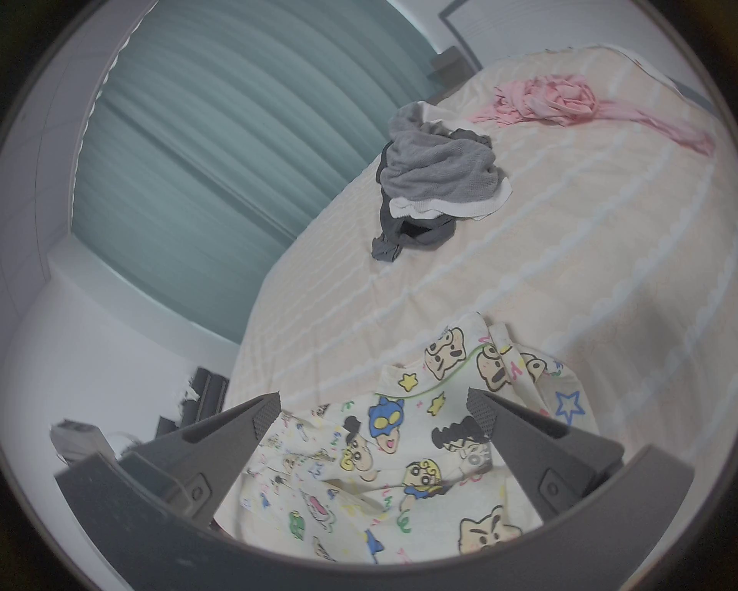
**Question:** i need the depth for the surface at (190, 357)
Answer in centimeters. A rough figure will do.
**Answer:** 162 cm.

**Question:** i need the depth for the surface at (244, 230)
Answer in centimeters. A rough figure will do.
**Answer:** 136 cm.

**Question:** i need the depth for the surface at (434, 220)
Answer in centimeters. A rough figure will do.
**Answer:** 30 cm.

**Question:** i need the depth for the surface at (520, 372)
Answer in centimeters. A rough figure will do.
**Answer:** 12 cm.

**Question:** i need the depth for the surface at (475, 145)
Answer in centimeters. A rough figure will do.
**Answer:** 23 cm.

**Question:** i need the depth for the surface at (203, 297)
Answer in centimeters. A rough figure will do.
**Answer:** 164 cm.

